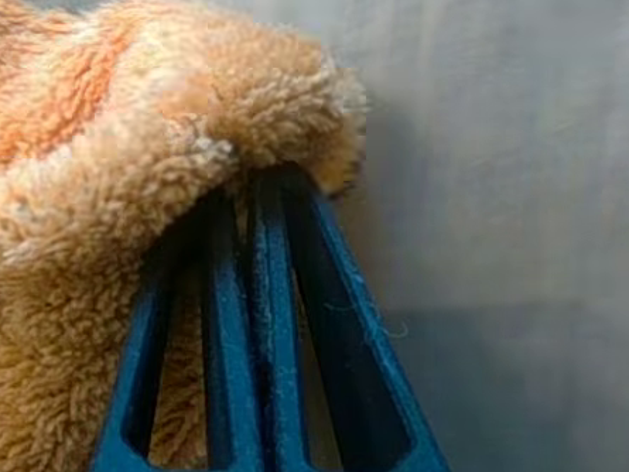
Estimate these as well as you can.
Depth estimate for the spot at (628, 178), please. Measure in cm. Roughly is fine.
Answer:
15cm
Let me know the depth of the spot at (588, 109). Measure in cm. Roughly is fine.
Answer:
16cm
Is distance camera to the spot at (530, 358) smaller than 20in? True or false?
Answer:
true
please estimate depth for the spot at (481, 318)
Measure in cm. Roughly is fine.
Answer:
16cm
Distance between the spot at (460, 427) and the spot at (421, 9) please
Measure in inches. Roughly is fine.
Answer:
3in
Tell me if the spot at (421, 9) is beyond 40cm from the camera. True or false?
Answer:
false
